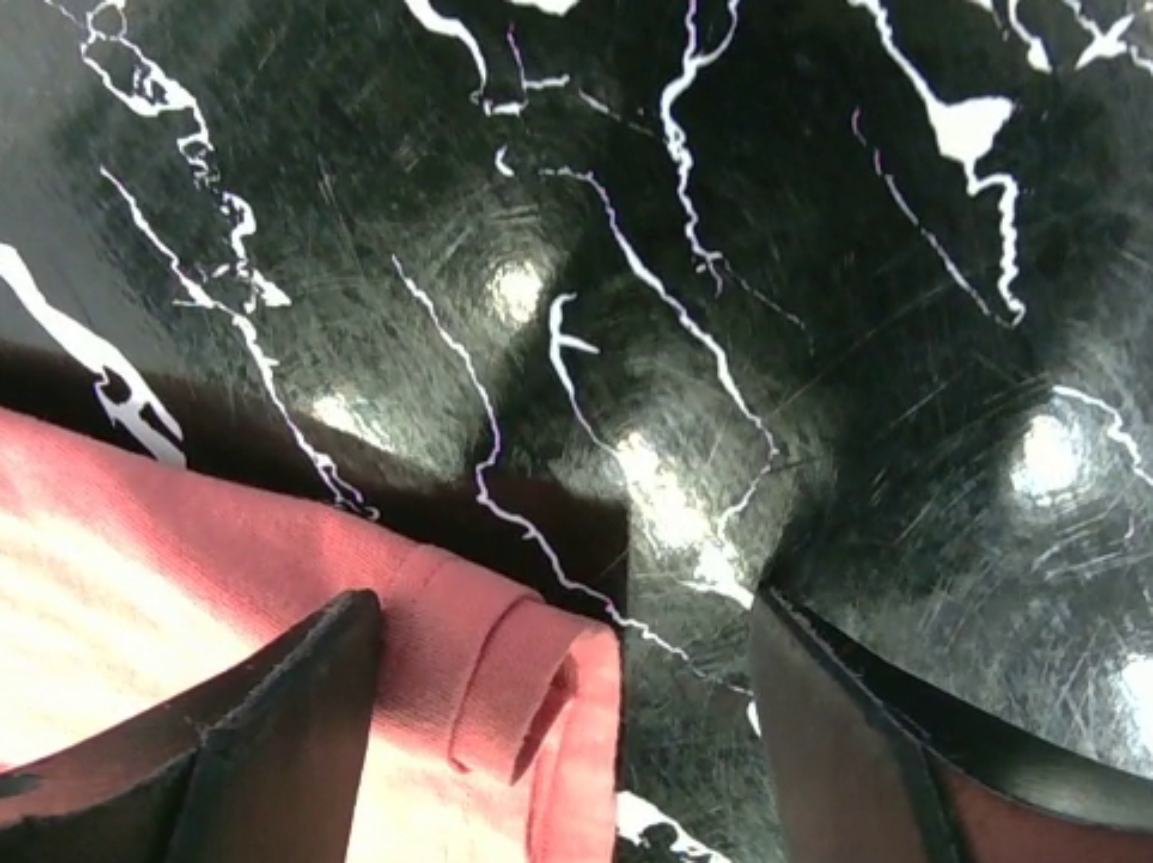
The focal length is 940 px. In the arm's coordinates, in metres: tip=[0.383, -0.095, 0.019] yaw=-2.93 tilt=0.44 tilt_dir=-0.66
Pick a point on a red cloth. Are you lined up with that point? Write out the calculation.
Red cloth: at (17, 582)
Spot straight below the gripper: (560, 612)
Error right in the picture: about -0.117 m
Error up in the picture: about -0.019 m (measured in the arm's xy plane; from this camera angle, the point appears above the landing spot)
Picture right, in the arm's axes = (cos(yaw), sin(yaw)) = (cos(-2.93), sin(-2.93)) = (-0.978, -0.210)
Picture up, in the arm's axes = (-sin(yaw), cos(yaw)) = (0.210, -0.978)
Move = error right * picture right + error up * picture up = -0.117 * (-0.978, -0.210) + (-0.019) * (0.210, -0.978) = (0.110, 0.043) m
Goal = tip + move = (0.383, -0.095) + (0.110, 0.043) = (0.493, -0.052) m
Distance to move = sqrt(0.110^2 + 0.043^2) = 0.118 m
Lined up (within 0.02 m)? 0.118 >= 0.02, so no
